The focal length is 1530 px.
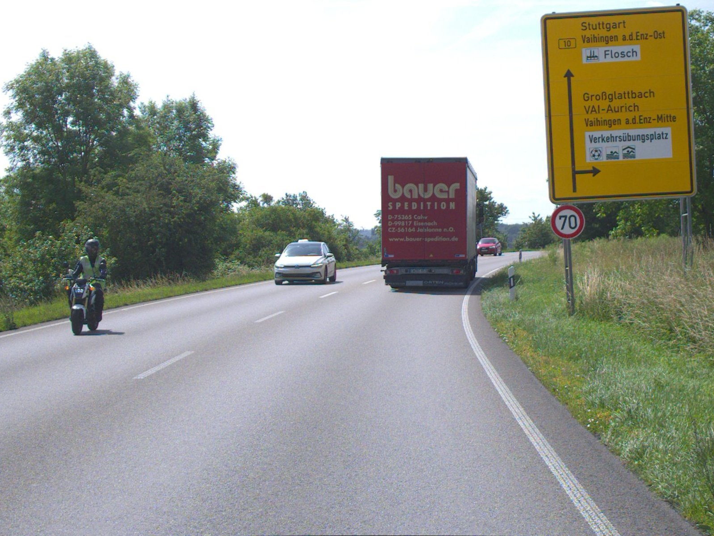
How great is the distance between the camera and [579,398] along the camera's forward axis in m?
14.3

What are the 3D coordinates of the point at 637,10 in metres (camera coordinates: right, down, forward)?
(4.82, -4.40, 26.28)

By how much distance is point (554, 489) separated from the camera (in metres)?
9.54

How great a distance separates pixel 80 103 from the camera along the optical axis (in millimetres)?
67506

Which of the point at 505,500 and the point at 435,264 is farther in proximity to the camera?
the point at 435,264

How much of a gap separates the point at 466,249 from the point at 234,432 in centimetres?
3237

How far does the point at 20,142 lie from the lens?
70.2 metres

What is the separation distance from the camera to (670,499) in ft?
29.9

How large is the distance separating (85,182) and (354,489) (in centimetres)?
5896

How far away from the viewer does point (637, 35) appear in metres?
26.2

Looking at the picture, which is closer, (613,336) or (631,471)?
(631,471)

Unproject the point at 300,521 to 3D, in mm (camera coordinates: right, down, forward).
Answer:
(-305, 1368, 8325)

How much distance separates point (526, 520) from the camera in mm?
8416

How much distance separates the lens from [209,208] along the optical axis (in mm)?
60026

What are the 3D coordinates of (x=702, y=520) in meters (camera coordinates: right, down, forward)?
(1.88, 1.36, 8.29)

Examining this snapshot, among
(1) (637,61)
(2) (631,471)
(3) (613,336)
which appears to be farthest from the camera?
(1) (637,61)

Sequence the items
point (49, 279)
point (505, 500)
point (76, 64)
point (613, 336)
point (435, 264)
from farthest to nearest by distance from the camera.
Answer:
1. point (76, 64)
2. point (435, 264)
3. point (49, 279)
4. point (613, 336)
5. point (505, 500)

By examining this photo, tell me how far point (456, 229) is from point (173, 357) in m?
25.1

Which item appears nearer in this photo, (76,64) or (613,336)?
(613,336)

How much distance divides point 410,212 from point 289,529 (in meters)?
36.3

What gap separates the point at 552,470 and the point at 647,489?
905mm

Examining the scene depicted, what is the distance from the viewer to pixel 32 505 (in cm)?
886

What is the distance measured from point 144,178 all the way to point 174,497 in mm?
58693
